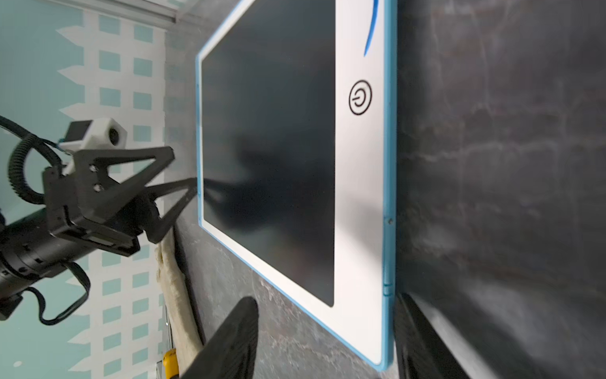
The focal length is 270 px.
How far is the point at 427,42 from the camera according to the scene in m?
0.09

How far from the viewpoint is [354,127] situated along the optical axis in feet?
0.35

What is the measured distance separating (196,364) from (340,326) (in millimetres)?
74

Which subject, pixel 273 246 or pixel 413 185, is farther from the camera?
pixel 273 246

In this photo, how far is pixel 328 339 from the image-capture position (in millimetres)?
156

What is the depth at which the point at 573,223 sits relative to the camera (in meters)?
0.06

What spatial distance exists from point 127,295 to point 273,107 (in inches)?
24.76

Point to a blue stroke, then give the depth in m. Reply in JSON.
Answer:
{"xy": [376, 0], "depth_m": 0.093}

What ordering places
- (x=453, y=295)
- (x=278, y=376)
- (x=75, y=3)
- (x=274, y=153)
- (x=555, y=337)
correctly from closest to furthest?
1. (x=555, y=337)
2. (x=453, y=295)
3. (x=274, y=153)
4. (x=278, y=376)
5. (x=75, y=3)

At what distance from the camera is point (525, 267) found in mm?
70

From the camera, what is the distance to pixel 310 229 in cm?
14.0

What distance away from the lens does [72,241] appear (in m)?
0.26

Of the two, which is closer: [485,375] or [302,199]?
[485,375]

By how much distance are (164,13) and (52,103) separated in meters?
0.24

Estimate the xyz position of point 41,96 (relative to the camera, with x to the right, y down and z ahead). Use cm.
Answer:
(-44.2, -15.0, 48.2)

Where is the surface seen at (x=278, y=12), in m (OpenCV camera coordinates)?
(-0.015, -0.100, 0.156)

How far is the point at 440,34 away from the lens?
0.273ft

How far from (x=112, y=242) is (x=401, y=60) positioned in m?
0.31
